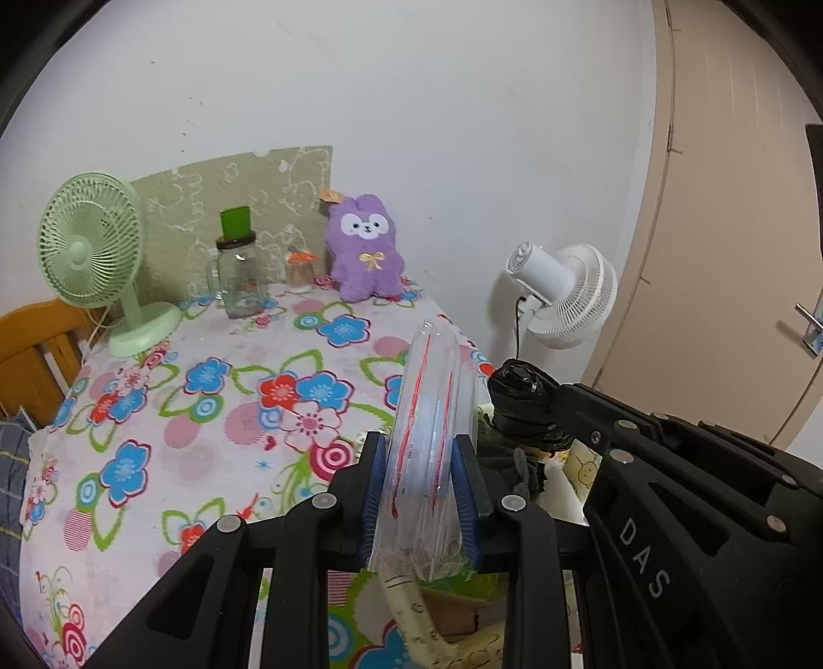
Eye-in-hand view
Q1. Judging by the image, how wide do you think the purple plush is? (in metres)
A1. around 0.127 m

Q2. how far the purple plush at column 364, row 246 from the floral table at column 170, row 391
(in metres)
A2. around 0.397 m

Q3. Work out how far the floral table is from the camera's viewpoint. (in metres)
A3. around 0.335 m

